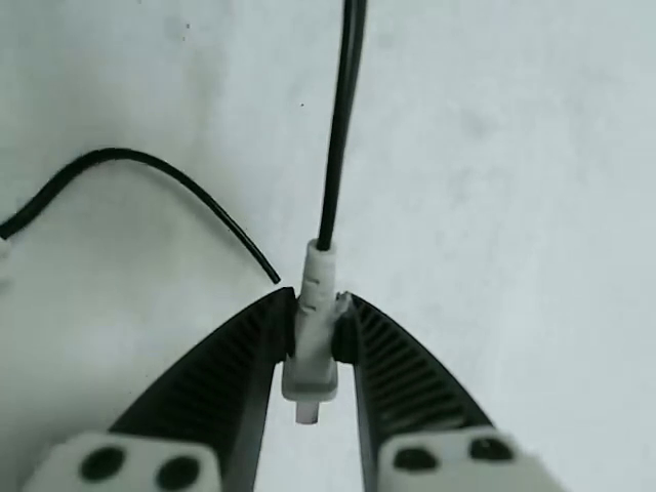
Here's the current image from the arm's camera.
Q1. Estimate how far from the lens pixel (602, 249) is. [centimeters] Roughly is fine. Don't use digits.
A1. twenty centimetres

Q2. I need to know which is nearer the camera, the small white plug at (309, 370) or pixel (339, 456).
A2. the small white plug at (309, 370)

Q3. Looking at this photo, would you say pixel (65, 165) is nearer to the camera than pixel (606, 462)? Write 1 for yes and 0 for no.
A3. 1

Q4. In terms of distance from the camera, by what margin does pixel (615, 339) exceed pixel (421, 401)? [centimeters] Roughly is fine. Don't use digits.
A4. eleven centimetres

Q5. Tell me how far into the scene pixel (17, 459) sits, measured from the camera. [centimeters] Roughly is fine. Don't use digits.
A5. eighteen centimetres

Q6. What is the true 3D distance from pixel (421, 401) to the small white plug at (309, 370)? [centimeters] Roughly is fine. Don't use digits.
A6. five centimetres

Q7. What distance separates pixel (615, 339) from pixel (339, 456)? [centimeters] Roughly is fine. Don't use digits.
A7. thirteen centimetres

